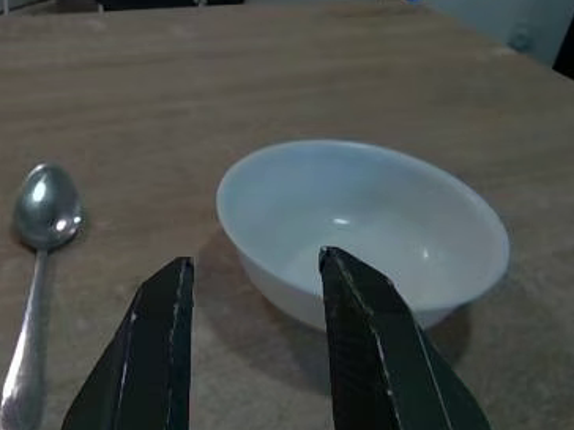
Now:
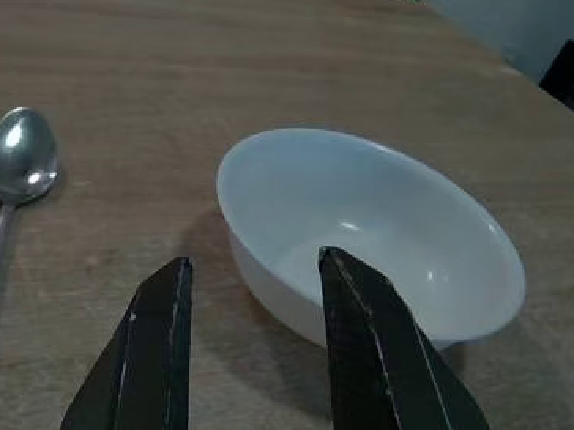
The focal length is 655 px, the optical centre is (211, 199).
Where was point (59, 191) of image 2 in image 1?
[85, 232]
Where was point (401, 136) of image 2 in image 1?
[399, 132]
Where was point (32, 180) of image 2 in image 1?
[59, 226]
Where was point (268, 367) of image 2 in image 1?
[287, 358]
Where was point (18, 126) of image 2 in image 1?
[41, 182]
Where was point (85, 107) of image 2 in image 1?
[101, 155]
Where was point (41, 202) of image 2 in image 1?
[71, 244]
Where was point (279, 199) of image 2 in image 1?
[281, 208]
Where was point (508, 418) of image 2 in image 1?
[515, 373]
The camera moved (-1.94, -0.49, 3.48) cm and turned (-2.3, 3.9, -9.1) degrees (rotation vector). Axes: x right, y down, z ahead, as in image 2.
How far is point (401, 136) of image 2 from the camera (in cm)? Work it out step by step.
In image 1: (399, 132)
Lens distortion: small
With the camera's turn undone = (399, 132) rotated by (2.3, -3.9, 9.1) degrees = (363, 134)
Parallax in x = 363 − 401 = -38 px
Pixels from centre = 363 − 211 = 152 px
Depth = (focal length × move right − pixels from centre × move ahead) / parallax = (655 × (-1.94) − 152 × 3.48) / (-38) = (-1270.7 − 528.96) / (-38) = -1799.66 / (-38) = 47.4 cm
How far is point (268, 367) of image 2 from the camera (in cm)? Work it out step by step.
In image 1: (287, 358)
Lens distortion: small
With the camera's turn undone = (287, 358) rotated by (2.3, -3.9, 9.1) degrees = (218, 336)
Parallax in x = 218 − 268 = -50 px
Pixels from centre = 218 − 211 = 7 px
Depth = (focal length × move right − pixels from centre × move ahead) / parallax = (655 × (-1.94) − 7 × 3.48) / (-50) = (-1270.7 − 24.36) / (-50) = -1295.06 / (-50) = 25.9 cm
